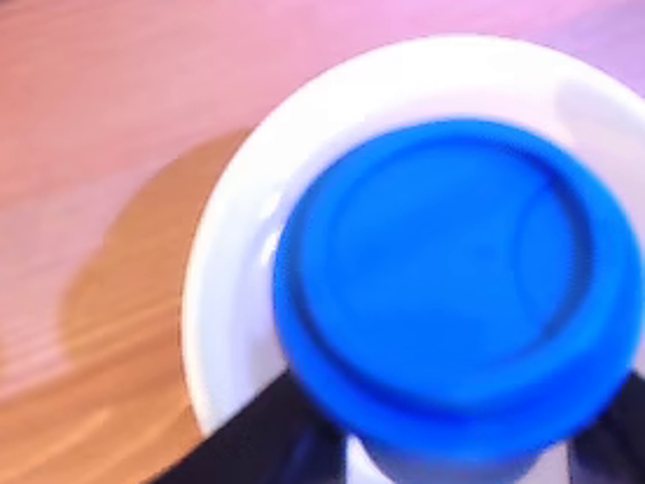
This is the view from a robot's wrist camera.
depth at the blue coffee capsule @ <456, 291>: 98 mm
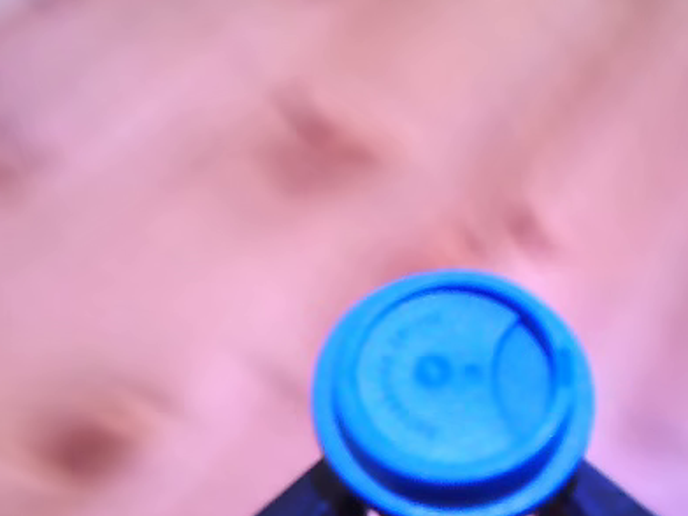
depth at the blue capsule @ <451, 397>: 94 mm
